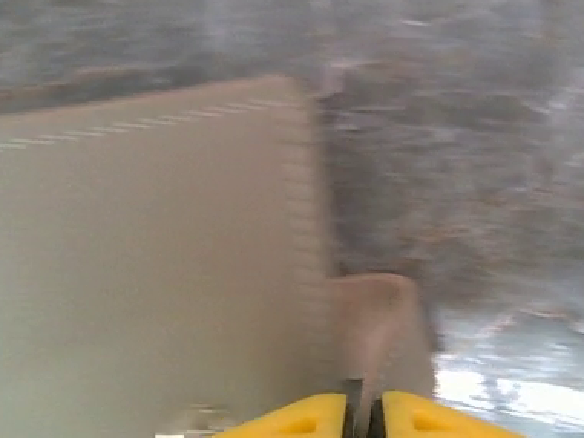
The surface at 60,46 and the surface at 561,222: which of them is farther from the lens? surface at 60,46
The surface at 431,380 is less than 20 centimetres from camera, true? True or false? true
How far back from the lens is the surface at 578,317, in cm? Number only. 11.3
